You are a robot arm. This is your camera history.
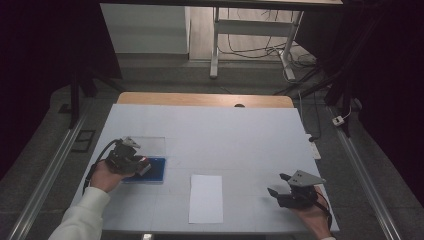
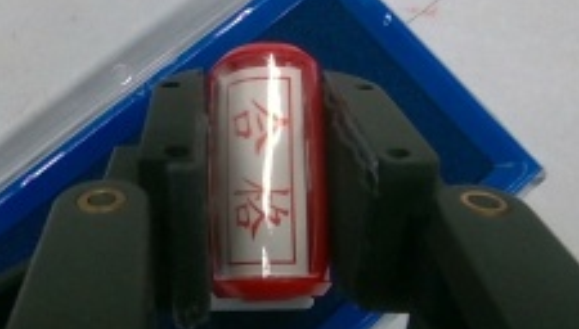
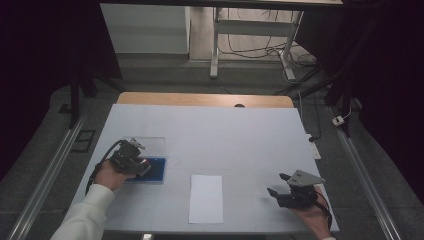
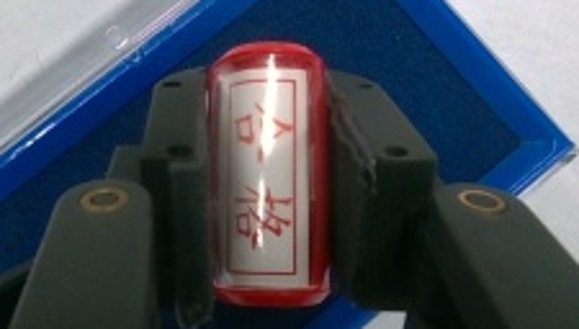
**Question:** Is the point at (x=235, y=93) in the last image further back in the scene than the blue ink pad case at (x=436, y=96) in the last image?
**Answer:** no

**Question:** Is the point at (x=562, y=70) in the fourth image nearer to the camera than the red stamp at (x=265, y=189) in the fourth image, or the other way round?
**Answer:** the red stamp at (x=265, y=189) in the fourth image

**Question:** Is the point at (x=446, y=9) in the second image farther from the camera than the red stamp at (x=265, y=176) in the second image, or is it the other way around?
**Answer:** The point at (x=446, y=9) in the second image is further.

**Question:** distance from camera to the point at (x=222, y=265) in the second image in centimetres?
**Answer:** Around 9.9 cm.

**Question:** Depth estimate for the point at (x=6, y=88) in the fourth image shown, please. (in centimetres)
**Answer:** It's 14.0 cm away.

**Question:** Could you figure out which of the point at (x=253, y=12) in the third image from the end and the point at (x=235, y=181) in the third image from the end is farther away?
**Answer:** the point at (x=253, y=12) in the third image from the end

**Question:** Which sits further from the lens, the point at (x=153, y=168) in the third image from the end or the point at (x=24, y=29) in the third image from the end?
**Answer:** The point at (x=24, y=29) in the third image from the end, I'd say.

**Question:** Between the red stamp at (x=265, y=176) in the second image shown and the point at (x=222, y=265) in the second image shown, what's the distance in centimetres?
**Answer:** Best guess: 1.8 cm.

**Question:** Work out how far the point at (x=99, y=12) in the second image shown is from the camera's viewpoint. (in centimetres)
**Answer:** Roughly 16.0 cm.

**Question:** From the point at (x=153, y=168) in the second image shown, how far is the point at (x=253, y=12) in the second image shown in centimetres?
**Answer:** Around 7.8 cm.

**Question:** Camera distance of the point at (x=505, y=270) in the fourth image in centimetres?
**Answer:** Roughly 6.9 cm.

